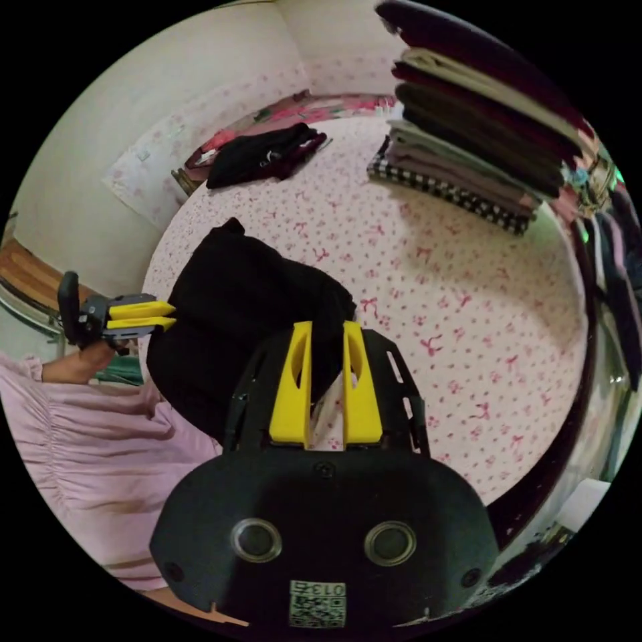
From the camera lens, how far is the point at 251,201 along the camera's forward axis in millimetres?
366

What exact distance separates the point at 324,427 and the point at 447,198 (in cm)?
41.8

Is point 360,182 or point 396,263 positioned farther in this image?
point 360,182

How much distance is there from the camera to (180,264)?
369 millimetres

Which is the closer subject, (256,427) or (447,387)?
(256,427)

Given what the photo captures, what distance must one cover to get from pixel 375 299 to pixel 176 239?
0.575m

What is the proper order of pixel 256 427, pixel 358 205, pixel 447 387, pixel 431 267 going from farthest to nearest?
pixel 358 205
pixel 431 267
pixel 447 387
pixel 256 427

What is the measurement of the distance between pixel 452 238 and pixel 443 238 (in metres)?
0.016

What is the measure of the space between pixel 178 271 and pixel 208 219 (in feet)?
0.530

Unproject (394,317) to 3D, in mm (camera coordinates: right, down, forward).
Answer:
(88, -10, 220)

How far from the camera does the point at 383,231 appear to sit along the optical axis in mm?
261

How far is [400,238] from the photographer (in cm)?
25.0

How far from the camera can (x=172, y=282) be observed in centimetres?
35.8

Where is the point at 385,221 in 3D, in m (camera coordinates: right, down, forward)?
(0.101, -0.167, 0.265)

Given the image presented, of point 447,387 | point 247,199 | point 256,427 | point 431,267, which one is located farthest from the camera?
point 247,199

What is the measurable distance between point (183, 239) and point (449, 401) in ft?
2.182

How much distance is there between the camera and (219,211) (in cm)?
39.3

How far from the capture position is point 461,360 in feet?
0.609

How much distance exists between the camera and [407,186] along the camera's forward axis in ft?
0.915

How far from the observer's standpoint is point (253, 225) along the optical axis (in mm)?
335

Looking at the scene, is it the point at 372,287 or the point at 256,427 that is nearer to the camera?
the point at 256,427

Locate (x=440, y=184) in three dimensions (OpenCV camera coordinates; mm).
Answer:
(209, -250, 236)

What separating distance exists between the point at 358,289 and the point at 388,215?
15.1 centimetres
